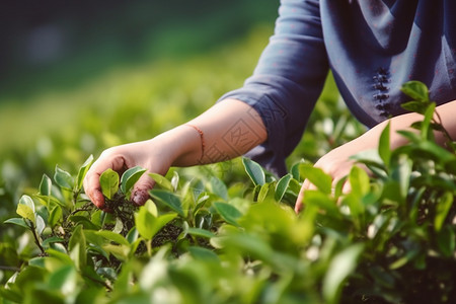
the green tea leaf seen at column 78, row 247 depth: 3.5 feet
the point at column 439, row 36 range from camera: 4.6 feet
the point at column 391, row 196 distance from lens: 3.3 feet
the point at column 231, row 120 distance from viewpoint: 4.9 feet
